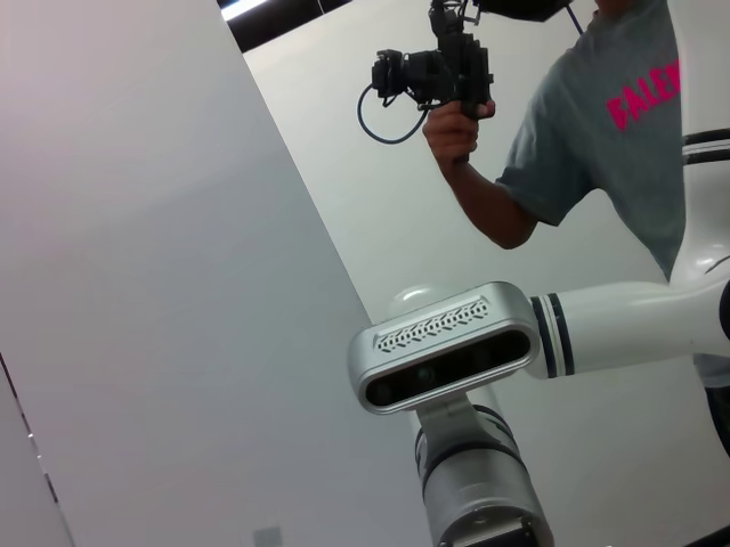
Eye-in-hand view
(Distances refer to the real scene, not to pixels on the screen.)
Pixel column 136, row 466 and pixel column 510, row 57 are 206 cm apart.
Judging by eye, pixel column 345, row 87 is 243 cm from the camera.
The distance from the camera to pixel column 510, row 57 is 243 cm.
